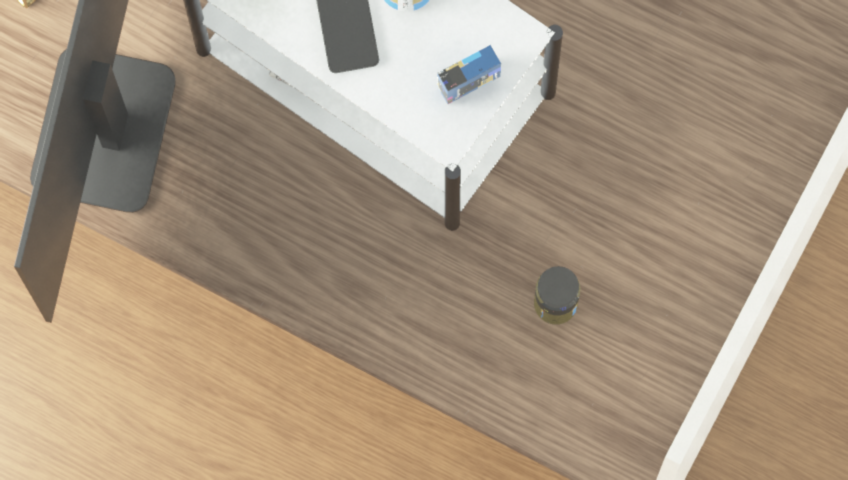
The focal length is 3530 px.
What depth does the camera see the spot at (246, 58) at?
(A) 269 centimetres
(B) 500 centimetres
B
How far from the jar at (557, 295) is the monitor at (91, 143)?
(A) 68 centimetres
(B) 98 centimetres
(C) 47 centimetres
A
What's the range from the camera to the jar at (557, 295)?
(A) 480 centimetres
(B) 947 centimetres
A
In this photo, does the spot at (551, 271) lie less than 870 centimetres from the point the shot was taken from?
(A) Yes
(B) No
A
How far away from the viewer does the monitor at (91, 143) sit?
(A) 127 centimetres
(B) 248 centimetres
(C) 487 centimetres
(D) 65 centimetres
C
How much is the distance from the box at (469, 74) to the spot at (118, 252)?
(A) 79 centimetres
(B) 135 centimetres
B
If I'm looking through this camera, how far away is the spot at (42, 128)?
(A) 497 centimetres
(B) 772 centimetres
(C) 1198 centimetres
A
